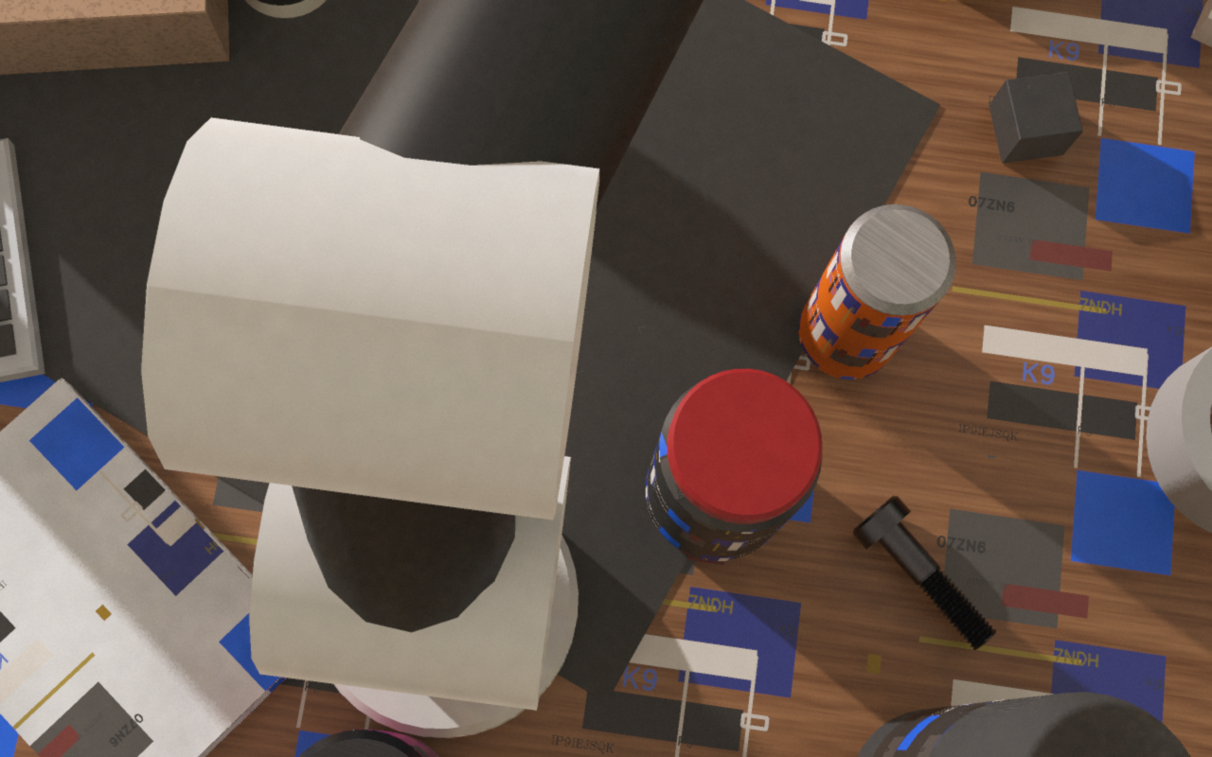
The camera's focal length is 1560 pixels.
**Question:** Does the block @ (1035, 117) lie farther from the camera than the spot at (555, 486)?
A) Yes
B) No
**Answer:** A

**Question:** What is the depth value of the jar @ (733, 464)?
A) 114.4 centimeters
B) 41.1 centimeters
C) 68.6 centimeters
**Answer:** C

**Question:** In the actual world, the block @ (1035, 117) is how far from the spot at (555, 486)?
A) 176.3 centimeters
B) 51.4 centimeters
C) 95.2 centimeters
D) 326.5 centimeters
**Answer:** B

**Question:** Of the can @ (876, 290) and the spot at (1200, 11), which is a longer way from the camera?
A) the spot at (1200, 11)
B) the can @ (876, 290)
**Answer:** A

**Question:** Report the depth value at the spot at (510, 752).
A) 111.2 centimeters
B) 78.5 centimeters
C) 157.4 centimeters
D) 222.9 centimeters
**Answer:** B

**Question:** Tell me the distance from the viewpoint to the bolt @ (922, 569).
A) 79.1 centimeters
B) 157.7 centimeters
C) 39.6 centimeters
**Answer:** A

